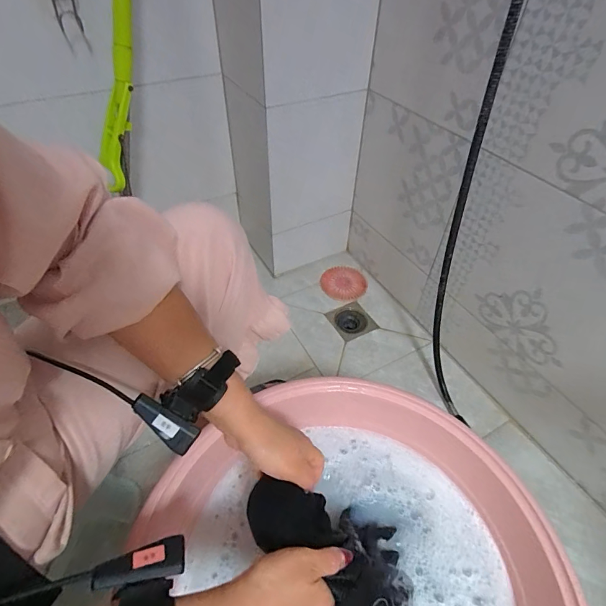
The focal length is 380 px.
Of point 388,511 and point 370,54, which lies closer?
point 388,511

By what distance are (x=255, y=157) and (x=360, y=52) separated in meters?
0.319

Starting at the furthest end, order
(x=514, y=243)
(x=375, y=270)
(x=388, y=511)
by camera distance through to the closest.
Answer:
(x=375, y=270) > (x=514, y=243) > (x=388, y=511)

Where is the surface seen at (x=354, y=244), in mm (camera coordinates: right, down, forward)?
(155, -173, 1124)

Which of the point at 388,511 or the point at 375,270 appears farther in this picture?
the point at 375,270

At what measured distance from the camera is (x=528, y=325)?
682mm

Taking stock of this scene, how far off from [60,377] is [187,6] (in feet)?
2.753

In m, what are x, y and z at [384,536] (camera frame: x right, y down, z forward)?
(0.107, 0.306, 0.492)

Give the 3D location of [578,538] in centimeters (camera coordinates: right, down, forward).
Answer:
(47.2, 40.4, 64.5)

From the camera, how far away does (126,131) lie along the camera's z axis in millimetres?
725

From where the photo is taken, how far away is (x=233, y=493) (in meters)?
0.521

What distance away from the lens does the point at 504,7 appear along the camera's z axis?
20.99 inches

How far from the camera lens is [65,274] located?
0.306m

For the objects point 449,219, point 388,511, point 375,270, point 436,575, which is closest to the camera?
point 436,575

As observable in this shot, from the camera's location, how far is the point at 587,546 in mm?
635

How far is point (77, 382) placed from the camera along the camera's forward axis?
402 millimetres

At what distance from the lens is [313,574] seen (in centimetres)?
33.6

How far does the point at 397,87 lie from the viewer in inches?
31.13

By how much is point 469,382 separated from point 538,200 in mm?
436

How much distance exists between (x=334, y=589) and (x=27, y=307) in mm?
369

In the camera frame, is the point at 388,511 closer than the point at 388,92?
Yes

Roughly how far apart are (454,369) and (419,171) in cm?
45.6

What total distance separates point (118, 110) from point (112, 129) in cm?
3.8
